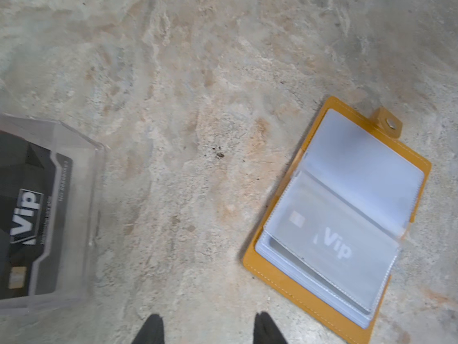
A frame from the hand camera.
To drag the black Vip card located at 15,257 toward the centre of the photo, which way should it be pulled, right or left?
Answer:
Right.
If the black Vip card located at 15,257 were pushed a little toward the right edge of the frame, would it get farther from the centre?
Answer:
No.
